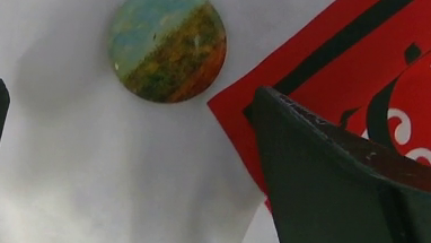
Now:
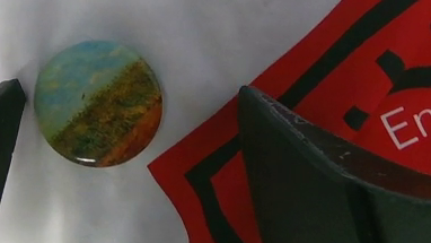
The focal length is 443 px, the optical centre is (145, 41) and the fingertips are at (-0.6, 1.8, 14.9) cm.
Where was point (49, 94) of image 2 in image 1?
[122, 35]
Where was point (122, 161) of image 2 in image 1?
[189, 96]
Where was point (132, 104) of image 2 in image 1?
[200, 43]
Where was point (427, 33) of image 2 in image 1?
out of view
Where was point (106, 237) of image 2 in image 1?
[172, 169]
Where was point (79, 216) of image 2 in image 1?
[147, 148]
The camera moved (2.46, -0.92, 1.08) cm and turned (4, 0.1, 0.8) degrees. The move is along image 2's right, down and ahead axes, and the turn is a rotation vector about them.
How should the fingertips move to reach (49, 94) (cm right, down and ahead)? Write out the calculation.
Match in image 1: (122, 35)
Lens distortion: small
Corrected for the turn = (122, 35) rotated by (-4, -0.1, -0.8) degrees = (121, 66)
Parallax in x = 121 - 49 = 72 px
Pixels from centre = 121 - 145 = -24 px
Depth = (focal length * move right - pixels from centre * move ahead) / parallax = (443 * 2.46 - (-24) * 1.08) / 72 = (1089.78 - (-25.92)) / 72 = 1115.7 / 72 = 15.5 cm
Right of the camera = (x - centre x) * depth / focal length = (49 - 145) * 15.5 / 443 = -3.4 cm
Down from the camera = (y - centre y) * depth / focal length = (94 - 41) * 15.5 / 443 = 1.9 cm
Offset = (right, down, depth) - fingertips = (-3.4, 1.9, 15.5) - (-0.6, 1.8, 14.9) = (-2.8, 0.1, 0.6) cm
If I closed now, would that point be between the fingertips? maybe
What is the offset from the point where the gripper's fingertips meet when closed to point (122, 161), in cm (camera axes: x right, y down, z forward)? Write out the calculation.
Match in image 1: (189, 96)
Lens distortion: small
Corrected for the turn = (189, 96) rotated by (-4, -0.1, -0.8) degrees = (190, 127)
Parallax in x = 190 - 122 = 68 px
Pixels from centre = 190 - 145 = 45 px
Depth = (focal length * move right - pixels from centre * move ahead) / parallax = (443 * 2.46 - 45 * 1.08) / 68 = (1089.78 - 48.6) / 68 = 1041.18 / 68 = 15.3 cm
Right of the camera = (x - centre x) * depth / focal length = (122 - 145) * 15.3 / 443 = -0.8 cm
Down from the camera = (y - centre y) * depth / focal length = (161 - 41) * 15.3 / 443 = 4.1 cm
Offset = (right, down, depth) - fingertips = (-0.8, 4.1, 15.3) - (-0.6, 1.8, 14.9) = (-0.2, 2.3, 0.4) cm
If I closed now, would that point be between the fingertips? maybe
